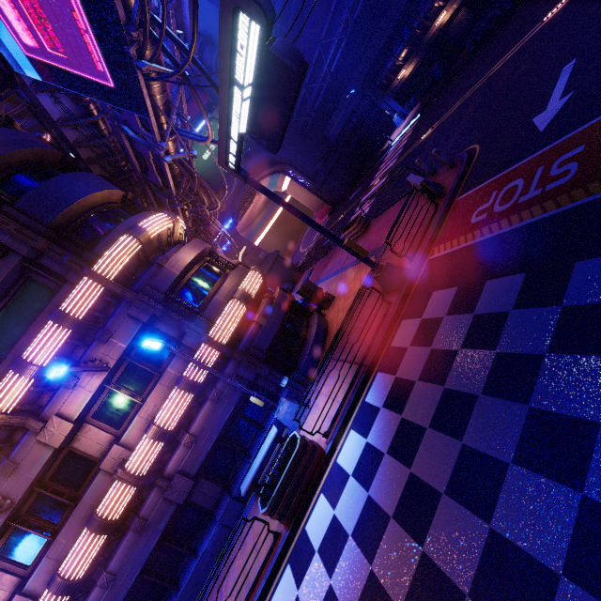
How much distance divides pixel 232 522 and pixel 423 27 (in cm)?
3494

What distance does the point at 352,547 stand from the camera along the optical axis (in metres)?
6.18

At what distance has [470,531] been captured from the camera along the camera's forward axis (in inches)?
174

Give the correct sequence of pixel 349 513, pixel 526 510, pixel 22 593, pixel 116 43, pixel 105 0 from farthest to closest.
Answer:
1. pixel 22 593
2. pixel 116 43
3. pixel 105 0
4. pixel 349 513
5. pixel 526 510

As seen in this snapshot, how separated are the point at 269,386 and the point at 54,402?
7.67m

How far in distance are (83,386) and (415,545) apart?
37.3ft

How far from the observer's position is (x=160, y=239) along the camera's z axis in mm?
12797

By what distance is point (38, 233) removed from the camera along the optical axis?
10.9 meters

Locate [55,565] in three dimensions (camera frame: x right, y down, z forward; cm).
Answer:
(-815, 884, 1001)

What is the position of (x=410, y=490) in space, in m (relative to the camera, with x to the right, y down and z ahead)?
(2.10, 3.61, 5.71)

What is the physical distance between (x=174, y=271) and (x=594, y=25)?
16061 mm

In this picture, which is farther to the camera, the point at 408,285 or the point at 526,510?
the point at 408,285

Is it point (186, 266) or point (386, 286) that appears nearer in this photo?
point (386, 286)

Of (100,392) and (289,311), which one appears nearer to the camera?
(100,392)

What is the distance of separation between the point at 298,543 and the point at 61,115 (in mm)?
18611

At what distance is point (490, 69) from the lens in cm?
1566

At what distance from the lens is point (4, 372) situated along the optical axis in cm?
1023

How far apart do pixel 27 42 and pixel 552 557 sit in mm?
16309

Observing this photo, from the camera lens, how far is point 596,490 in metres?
3.48

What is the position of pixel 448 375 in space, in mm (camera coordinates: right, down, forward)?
(3193, 1612, 6488)

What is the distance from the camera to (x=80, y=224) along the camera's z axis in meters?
12.2

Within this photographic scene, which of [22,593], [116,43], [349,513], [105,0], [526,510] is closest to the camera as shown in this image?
[526,510]

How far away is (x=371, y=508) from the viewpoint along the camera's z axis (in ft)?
20.7
